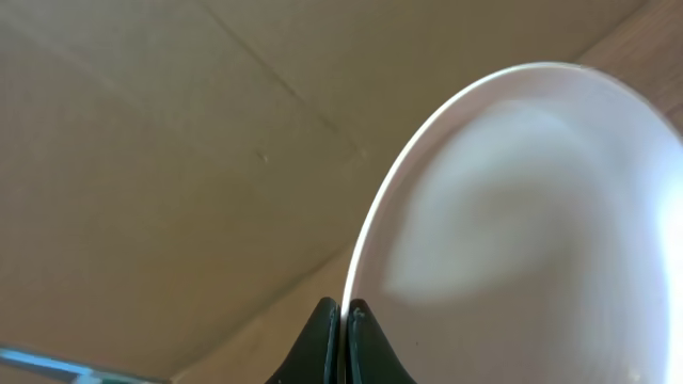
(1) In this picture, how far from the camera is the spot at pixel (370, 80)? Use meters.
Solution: 0.470
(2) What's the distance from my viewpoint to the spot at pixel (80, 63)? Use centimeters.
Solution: 40.7
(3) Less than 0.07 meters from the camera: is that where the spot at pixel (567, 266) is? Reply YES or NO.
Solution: NO
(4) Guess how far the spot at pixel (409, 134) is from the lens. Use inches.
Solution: 20.7
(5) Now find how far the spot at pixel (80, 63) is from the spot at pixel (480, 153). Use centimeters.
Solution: 48.0
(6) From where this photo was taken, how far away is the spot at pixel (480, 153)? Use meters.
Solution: 0.122
